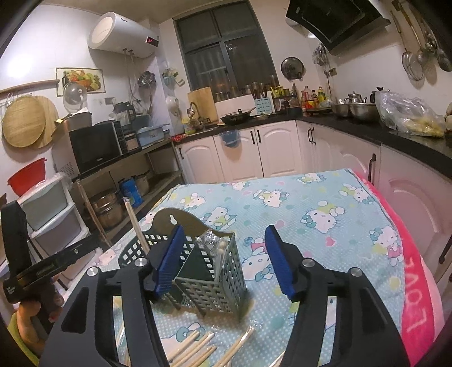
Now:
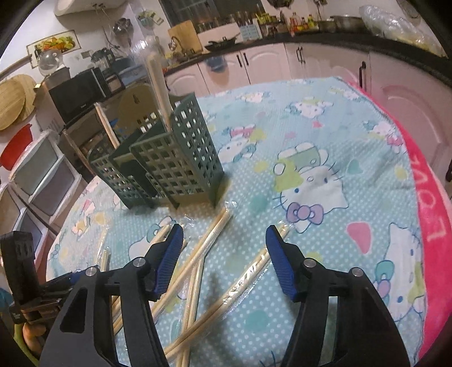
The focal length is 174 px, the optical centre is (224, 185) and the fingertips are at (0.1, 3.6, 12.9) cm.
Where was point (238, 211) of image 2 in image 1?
[260, 329]
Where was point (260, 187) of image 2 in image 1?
[279, 309]
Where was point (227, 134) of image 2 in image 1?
[248, 246]
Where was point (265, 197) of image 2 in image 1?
[282, 317]
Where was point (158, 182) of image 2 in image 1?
[192, 300]
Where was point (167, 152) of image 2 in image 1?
[210, 290]
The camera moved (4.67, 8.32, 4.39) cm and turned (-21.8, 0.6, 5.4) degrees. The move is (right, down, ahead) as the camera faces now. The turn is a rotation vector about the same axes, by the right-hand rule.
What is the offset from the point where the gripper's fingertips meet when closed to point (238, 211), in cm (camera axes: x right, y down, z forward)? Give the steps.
Same point in image 1: (260, 329)
Lens distortion: too large to triangulate
Depth by eye ≈ 19.4 cm
Right of the camera = (x − centre x) × depth / focal length = (238 − 224) × 19.4 / 174 = 1.6 cm
Down from the camera = (y − centre y) × depth / focal length = (211 − 185) × 19.4 / 174 = 2.9 cm
From the fingertips = (right, down, depth) − fingertips = (1.6, 2.9, 19.4) − (0.1, 3.6, 12.9) = (1.5, -0.7, 6.5) cm
Between the fingers? no
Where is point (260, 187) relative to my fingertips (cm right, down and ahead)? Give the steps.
Same point in image 1: (279, 309)
Lens distortion: too large to triangulate
Depth by eye ≈ 20.7 cm
Right of the camera = (x − centre x) × depth / focal length = (260 − 224) × 20.7 / 174 = 4.3 cm
Down from the camera = (y − centre y) × depth / focal length = (187 − 185) × 20.7 / 174 = 0.2 cm
From the fingertips = (right, down, depth) − fingertips = (4.3, 0.2, 20.7) − (0.1, 3.6, 12.9) = (4.2, -3.4, 7.8) cm
Between the fingers? no
